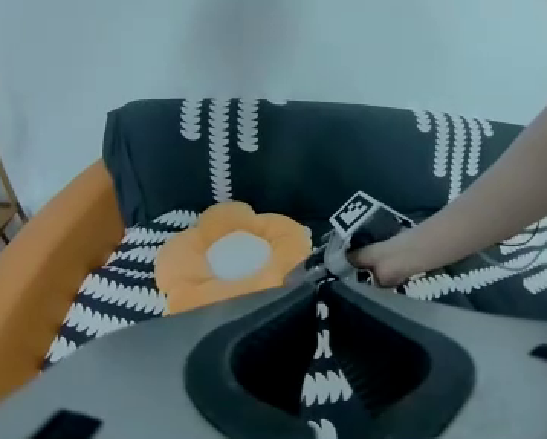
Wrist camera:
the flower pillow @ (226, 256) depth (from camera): 44.8 centimetres
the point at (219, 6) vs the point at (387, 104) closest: the point at (219, 6)
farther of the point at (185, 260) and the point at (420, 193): the point at (420, 193)
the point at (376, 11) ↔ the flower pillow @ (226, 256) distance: 64.4 centimetres
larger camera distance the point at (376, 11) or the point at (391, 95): the point at (391, 95)
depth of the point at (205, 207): 57.4 centimetres
